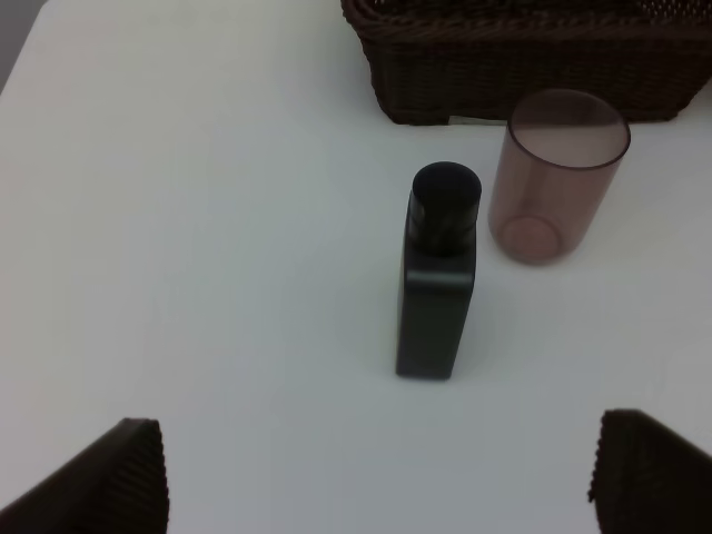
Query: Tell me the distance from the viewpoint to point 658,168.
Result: 48.6 cm
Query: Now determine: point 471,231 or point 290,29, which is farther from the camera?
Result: point 290,29
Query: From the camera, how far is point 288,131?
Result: 50.5 cm
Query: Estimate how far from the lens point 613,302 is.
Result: 41.9 cm
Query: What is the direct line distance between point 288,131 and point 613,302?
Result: 25.8 cm
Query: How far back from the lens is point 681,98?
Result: 48.2 cm
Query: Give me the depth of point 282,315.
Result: 40.9 cm
